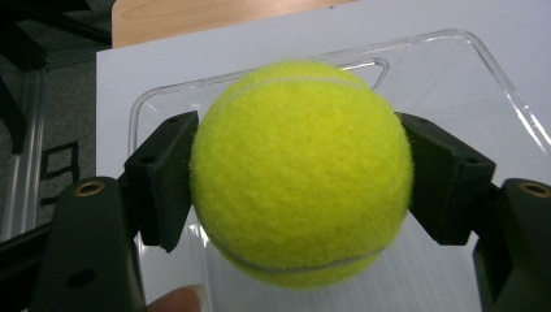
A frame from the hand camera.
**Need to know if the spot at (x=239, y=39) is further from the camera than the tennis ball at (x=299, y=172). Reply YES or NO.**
YES

